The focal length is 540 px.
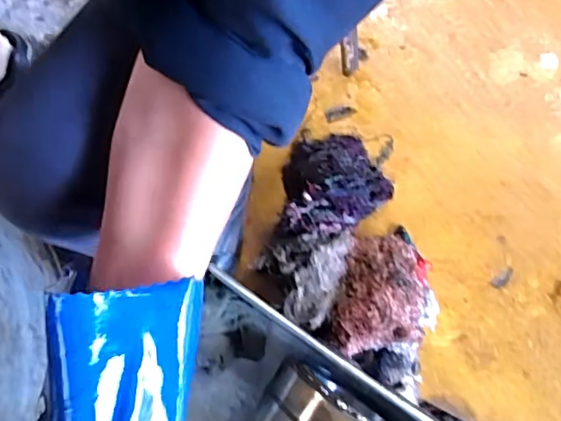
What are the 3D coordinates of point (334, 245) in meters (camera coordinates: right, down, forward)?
(0.076, 0.048, 0.749)

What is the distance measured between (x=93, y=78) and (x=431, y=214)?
58.6 cm

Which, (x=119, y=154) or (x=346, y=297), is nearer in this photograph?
(x=119, y=154)

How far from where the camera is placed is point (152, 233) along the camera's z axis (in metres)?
0.30

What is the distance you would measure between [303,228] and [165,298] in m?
0.48

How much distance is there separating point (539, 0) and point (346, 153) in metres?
0.45

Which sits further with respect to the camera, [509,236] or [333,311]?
[509,236]

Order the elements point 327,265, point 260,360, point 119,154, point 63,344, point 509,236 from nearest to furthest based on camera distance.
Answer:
point 63,344, point 119,154, point 260,360, point 327,265, point 509,236

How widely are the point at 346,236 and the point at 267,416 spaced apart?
31.3 cm

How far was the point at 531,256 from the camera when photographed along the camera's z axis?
0.79 meters

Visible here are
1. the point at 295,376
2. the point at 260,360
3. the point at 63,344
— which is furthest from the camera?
the point at 260,360

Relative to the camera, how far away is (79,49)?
35.7cm

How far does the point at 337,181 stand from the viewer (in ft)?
2.51

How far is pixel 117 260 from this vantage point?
0.998 feet

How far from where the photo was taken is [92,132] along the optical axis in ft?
1.09

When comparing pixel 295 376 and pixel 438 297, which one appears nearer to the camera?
pixel 295 376

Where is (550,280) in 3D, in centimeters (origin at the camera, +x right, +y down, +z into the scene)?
(39.5, 10.2, 78.7)

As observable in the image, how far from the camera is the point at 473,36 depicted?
0.89 m

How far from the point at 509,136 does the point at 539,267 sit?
210 millimetres

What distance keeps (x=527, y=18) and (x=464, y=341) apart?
0.56m

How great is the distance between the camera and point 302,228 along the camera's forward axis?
0.75 meters

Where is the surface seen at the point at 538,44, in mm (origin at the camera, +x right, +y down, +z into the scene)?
(426, -274, 888)

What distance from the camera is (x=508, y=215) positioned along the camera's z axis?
0.81 meters
